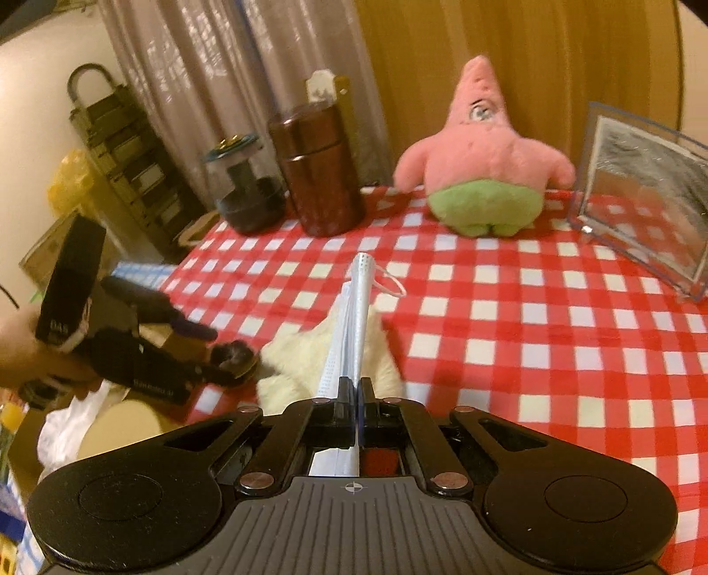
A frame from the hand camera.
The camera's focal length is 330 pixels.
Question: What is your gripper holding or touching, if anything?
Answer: A pale blue face mask

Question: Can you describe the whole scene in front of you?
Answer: I'm looking at a table with a red and white checked cloth, where a pink starfish plush, a copper-coloured canister, a glass jar and a clear plastic frame stand toward the back. My gripper is in the foreground near a cream cloth, and a person's hand holds another black gripper on the left. Curtains and a wooden panel are behind the table.

Question: Along the viewing direction, how far away is the pale blue face mask at (354, 323)? Tell me briefly.
Answer: It's about 6.0 inches away.

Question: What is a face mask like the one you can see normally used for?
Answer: Covering the nose and mouth

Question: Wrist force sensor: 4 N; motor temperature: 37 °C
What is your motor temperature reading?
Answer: 37 °C

